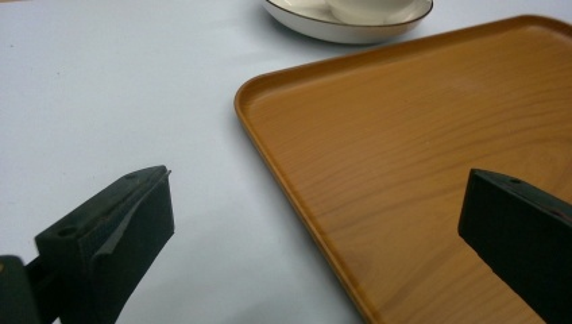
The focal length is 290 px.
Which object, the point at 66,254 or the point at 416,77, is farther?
the point at 416,77

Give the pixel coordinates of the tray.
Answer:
[406, 154]

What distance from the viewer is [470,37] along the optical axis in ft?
1.19

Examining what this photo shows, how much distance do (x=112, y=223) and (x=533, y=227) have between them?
9.8 cm

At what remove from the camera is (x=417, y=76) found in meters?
0.31

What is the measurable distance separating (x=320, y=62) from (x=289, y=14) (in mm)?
63

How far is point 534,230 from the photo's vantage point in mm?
71

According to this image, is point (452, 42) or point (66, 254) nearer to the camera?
point (66, 254)

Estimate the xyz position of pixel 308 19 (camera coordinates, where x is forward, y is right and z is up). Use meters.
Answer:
(0.293, 0.022, 0.143)

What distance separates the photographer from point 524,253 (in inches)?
2.91

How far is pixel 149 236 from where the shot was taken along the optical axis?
7.7 cm

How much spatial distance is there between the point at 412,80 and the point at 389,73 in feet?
0.08

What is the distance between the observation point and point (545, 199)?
0.242 feet

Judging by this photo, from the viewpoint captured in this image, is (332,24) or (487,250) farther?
(332,24)

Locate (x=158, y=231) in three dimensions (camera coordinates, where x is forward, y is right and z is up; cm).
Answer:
(8.2, -3.6, -2.0)

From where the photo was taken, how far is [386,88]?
0.951ft

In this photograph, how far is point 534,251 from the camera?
7.1 centimetres
